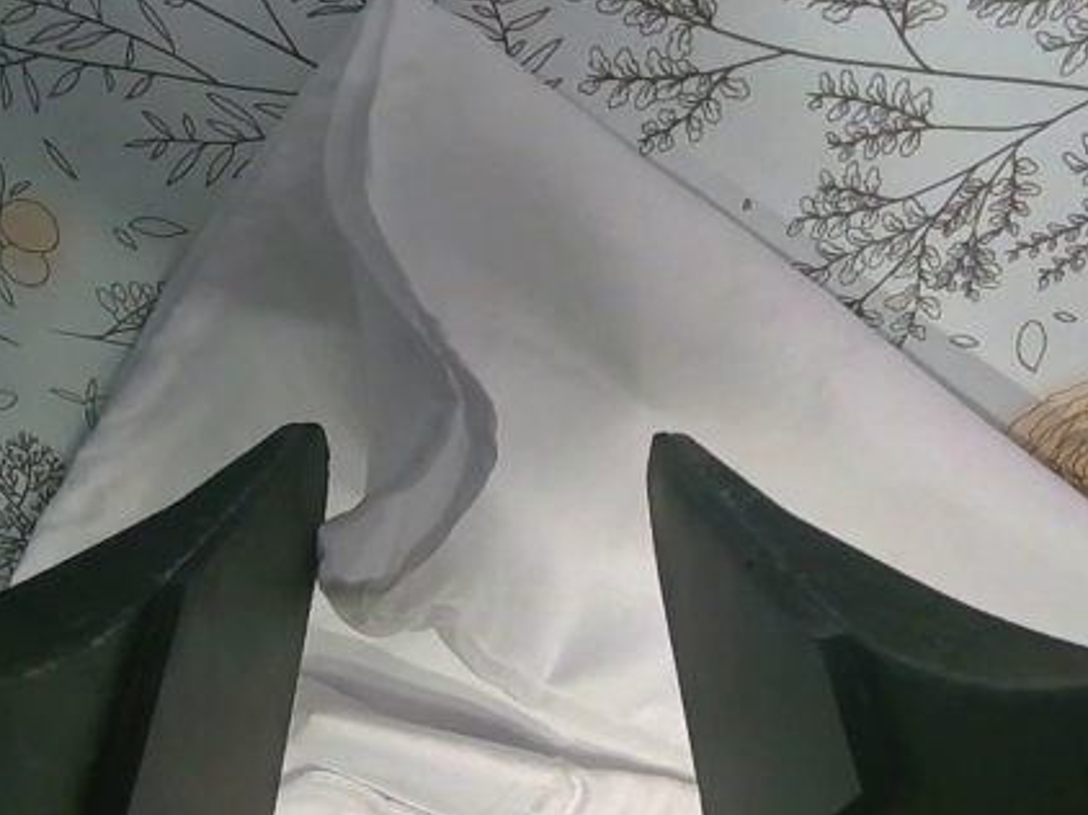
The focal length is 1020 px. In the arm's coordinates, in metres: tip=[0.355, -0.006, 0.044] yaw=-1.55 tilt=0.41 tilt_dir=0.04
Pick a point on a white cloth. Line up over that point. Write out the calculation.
White cloth: at (447, 272)
Going straight down, the gripper lands at: (487, 377)
Error right in the image ≈ -0.006 m
Error up in the image ≈ 0.018 m
Image right, in the arm's axes = (cos(yaw), sin(yaw)) = (cos(-1.55), sin(-1.55)) = (0.021, -1.000)
Image up, in the arm's axes = (-sin(yaw), cos(yaw)) = (1.000, 0.021)
Move = error right * image right + error up * image up = -0.006 * (0.021, -1.000) + 0.018 * (1.000, 0.021) = (0.018, 0.006) m
New position = tip + move = (0.355, -0.006) + (0.018, 0.006) = (0.373, 0.000) m
Length of the move = sqrt(0.018^2 + 0.006^2) = 0.019 m
Lined up to begin with (within 0.02 m)? 0.019 < 0.02, so yes
